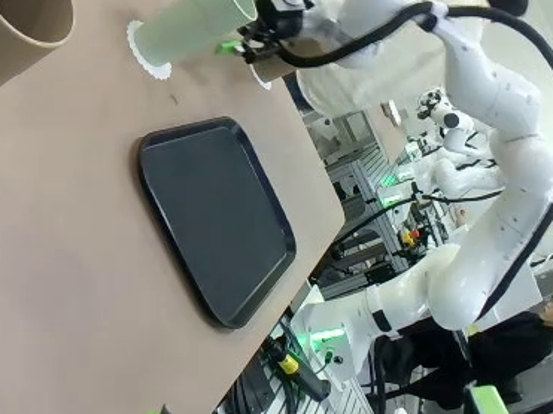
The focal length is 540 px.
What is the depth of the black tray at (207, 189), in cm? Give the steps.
Real size ≈ 26.3 cm
Edges: (179, 129), (262, 302)
Size in pixels = √((262 - 179)² + (302 - 129)²) = 192 px
Distance = focal length × real size / size in pixels = 540 × 26.3 / 192 = 74.0 cm
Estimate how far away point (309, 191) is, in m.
1.125
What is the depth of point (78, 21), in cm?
58.9
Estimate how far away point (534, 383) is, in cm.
397.5
